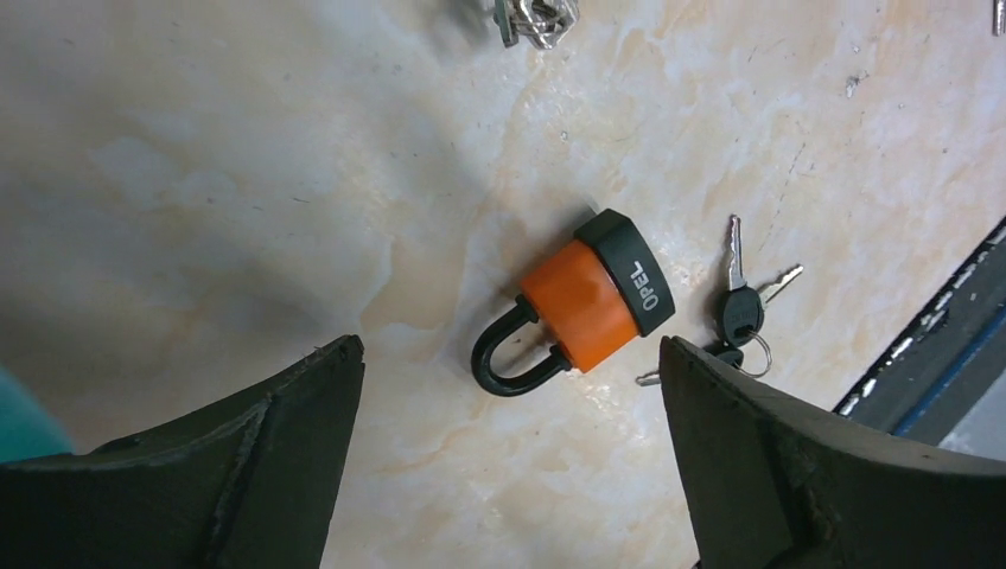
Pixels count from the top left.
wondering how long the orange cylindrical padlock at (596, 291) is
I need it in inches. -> 2.8
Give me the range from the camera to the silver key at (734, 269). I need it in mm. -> 217
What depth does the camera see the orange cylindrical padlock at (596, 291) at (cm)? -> 16.8
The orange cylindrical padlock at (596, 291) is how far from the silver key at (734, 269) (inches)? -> 3.3
